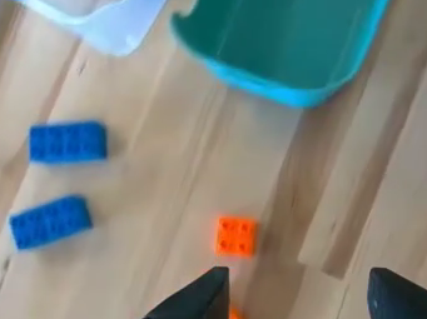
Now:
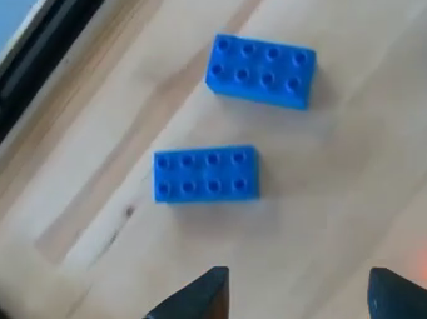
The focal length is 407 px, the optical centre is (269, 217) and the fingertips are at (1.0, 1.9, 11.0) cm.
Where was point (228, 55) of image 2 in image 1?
[41, 139]
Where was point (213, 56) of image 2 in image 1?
[31, 143]
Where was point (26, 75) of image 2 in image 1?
out of view
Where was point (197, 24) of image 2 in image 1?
[18, 121]
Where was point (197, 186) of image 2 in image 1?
[42, 233]
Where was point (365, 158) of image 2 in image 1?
[153, 180]
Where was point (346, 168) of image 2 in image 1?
[143, 190]
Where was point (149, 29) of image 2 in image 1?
out of view
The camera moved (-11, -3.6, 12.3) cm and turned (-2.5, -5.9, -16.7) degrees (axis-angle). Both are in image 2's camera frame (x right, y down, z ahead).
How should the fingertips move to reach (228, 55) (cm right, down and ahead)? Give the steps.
Match in image 1: (41, 139)
Lens distortion: small
Corrected for the turn = (41, 139) rotated by (2.5, 5.9, 16.7) degrees = (123, 70)
Shift in x = 123 - 228 = -105 px
Pixels from centre = 123 - 269 = -146 px
Depth = (focal length * move right - pixels from centre * move ahead) / shift = (407 * (-11) - (-146) * 12.3) / (-105) = (-4477 - (-1795.8)) / (-105) = -2681.2 / (-105) = 25.5 cm
Right of the camera = (x - centre x) * depth / focal length = (228 - 269) * 25.5 / 407 = -2.6 cm
Down from the camera = (y - centre y) * depth / focal length = (55 - 217) * 25.5 / 407 = -10.1 cm
From the fingertips = (right, down, depth) - fingertips = (-2.6, -10.1, 25.5) - (1.0, 1.9, 11.0) = (-3.6, -12.0, 14.5) cm
Would closing now pinch that exact spot? no
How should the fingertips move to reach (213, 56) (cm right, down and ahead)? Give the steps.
Match in image 1: (31, 143)
Lens distortion: small
Corrected for the turn = (31, 143) rotated by (2.5, 5.9, 16.7) degrees = (113, 72)
Shift in x = 113 - 213 = -100 px
Pixels from centre = 113 - 269 = -156 px
Depth = (focal length * move right - pixels from centre * move ahead) / shift = (407 * (-11) - (-156) * 12.3) / (-100) = (-4477 - (-1918.8)) / (-100) = -2558.2 / (-100) = 25.6 cm
Right of the camera = (x - centre x) * depth / focal length = (213 - 269) * 25.6 / 407 = -3.5 cm
Down from the camera = (y - centre y) * depth / focal length = (56 - 217) * 25.6 / 407 = -10.1 cm
From the fingertips = (right, down, depth) - fingertips = (-3.5, -10.1, 25.6) - (1.0, 1.9, 11.0) = (-4.5, -12.0, 14.6) cm
Would closing now pinch that exact spot? no
